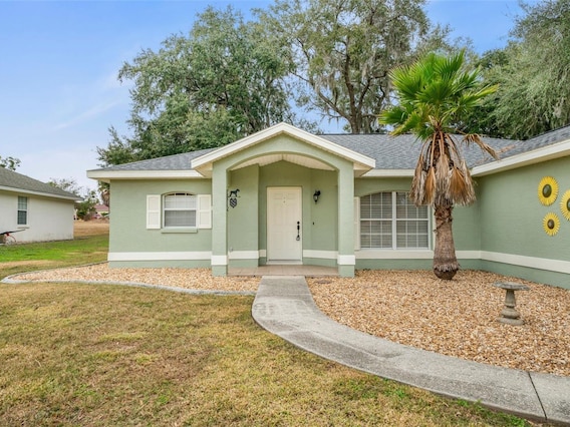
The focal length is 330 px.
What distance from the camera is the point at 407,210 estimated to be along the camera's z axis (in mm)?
10423

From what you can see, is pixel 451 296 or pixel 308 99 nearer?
pixel 451 296

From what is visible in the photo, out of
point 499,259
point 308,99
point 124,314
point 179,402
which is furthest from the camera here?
point 308,99

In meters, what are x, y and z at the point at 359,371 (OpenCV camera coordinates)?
(0.74, 1.57, 3.31)

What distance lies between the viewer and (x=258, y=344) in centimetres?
403

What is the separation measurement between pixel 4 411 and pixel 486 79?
22.0 metres

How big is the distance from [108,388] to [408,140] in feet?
42.9

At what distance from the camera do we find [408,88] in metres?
7.64

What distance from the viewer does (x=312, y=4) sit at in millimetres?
22070

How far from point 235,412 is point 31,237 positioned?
2091 centimetres

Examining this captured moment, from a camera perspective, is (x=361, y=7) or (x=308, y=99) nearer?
(x=361, y=7)

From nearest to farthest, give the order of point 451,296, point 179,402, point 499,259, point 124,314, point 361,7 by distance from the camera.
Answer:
point 179,402
point 124,314
point 451,296
point 499,259
point 361,7

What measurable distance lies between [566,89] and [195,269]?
14028 millimetres

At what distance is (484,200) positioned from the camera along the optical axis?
9.88 m

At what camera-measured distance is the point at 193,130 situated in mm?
19372

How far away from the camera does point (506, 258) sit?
8.95 metres

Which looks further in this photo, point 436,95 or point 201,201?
point 201,201

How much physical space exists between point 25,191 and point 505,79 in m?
24.6

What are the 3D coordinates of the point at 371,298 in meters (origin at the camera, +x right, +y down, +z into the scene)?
(1.65, 1.62, 6.38)

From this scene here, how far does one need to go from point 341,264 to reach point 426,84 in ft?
15.2

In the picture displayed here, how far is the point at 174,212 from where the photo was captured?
34.2ft

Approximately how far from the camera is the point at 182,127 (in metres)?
19.8

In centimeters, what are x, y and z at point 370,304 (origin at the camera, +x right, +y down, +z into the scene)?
(152, 161, 593)
